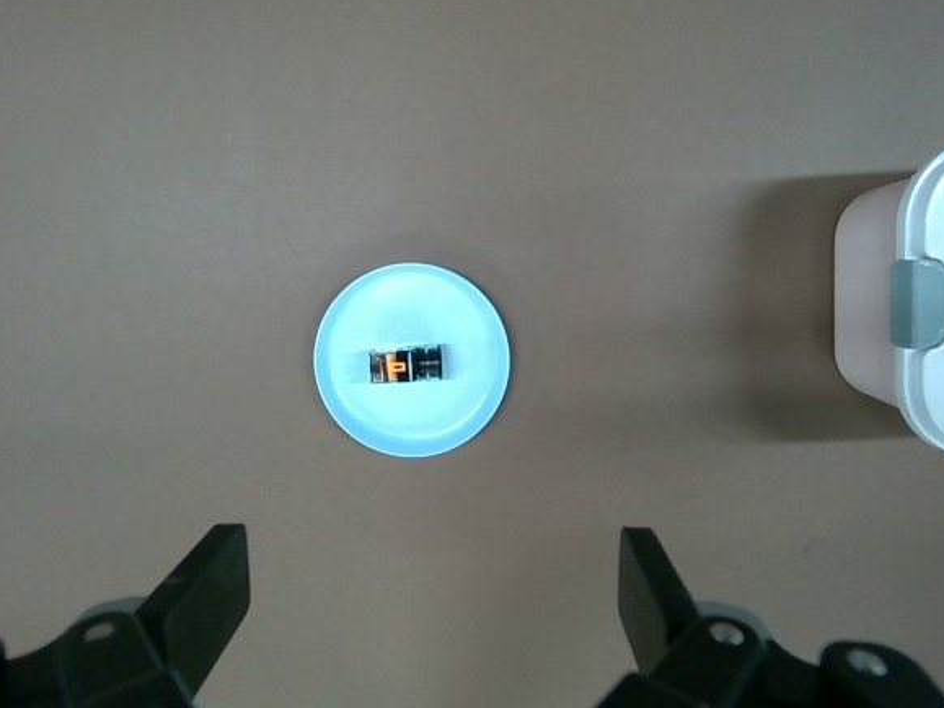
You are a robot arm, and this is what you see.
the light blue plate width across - 187 mm
